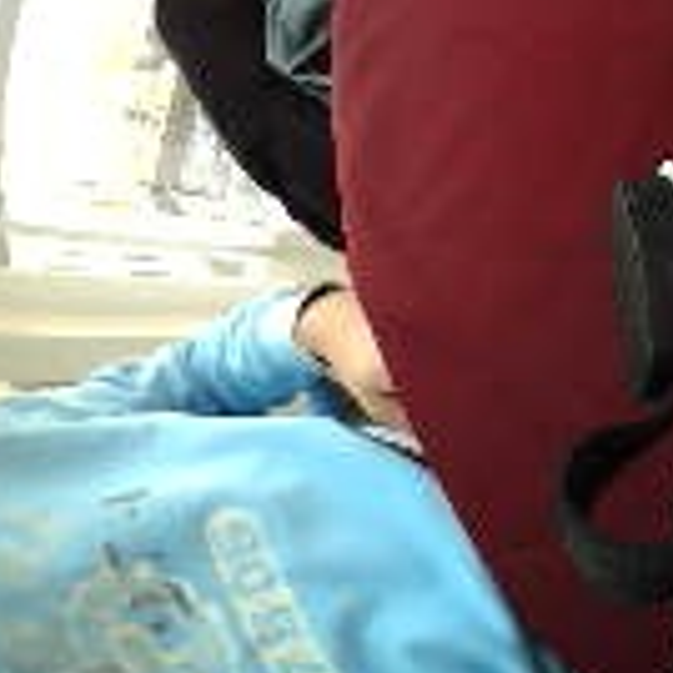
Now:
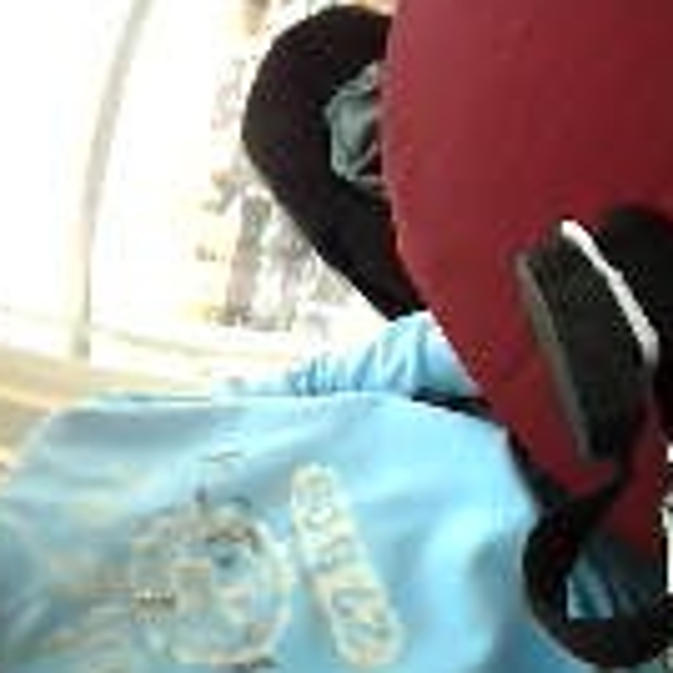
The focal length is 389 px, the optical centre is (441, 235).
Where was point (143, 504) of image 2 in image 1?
[59, 562]
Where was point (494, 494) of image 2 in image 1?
[450, 575]
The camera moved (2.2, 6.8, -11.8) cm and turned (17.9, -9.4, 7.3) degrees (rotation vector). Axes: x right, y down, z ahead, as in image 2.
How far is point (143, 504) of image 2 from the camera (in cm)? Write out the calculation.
Same point in image 1: (59, 562)
Lens distortion: too large to triangulate
Depth ≈ 20.5 cm
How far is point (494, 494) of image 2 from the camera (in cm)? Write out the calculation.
Same point in image 1: (450, 575)
Lens distortion: too large to triangulate
Depth ≈ 22.1 cm
